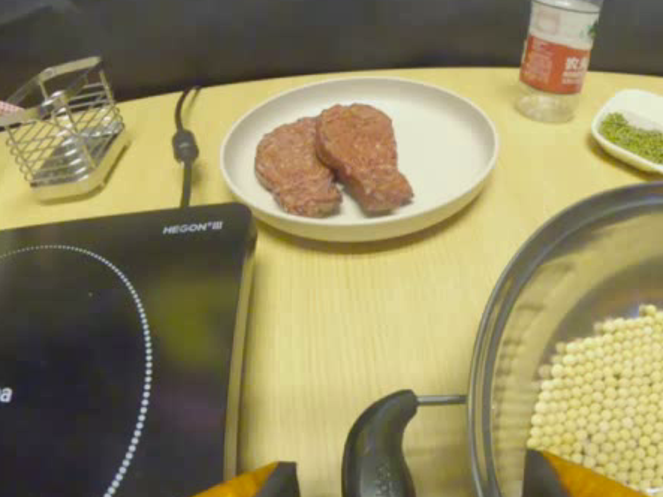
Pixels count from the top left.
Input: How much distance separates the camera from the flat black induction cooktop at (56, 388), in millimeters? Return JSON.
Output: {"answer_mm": 191}
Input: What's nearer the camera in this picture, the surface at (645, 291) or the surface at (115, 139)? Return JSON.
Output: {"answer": "surface at (645, 291)"}
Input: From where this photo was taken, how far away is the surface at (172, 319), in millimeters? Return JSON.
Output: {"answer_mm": 219}
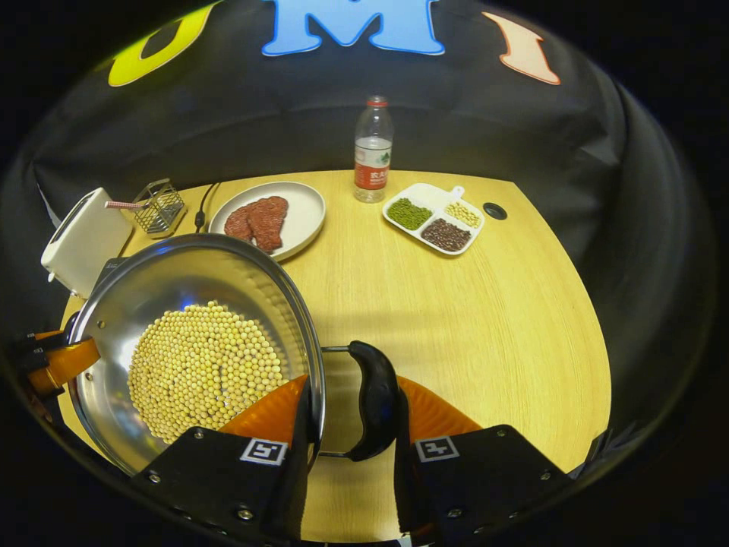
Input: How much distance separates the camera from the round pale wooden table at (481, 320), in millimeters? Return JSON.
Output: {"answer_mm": 302}
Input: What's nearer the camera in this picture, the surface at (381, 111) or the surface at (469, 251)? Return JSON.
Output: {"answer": "surface at (381, 111)"}
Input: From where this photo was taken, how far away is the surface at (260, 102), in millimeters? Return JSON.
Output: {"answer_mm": 332}
